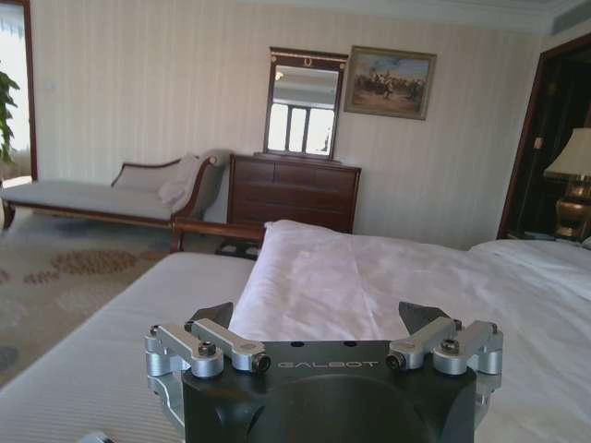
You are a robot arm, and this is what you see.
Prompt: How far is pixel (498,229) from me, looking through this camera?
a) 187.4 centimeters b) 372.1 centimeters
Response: b

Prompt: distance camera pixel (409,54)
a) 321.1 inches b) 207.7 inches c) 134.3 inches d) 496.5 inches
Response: c

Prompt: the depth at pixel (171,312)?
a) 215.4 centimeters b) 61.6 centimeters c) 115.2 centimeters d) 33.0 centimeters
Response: c

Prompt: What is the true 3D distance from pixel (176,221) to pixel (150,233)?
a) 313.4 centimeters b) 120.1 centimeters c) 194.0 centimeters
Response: c

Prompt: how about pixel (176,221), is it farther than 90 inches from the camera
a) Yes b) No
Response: b

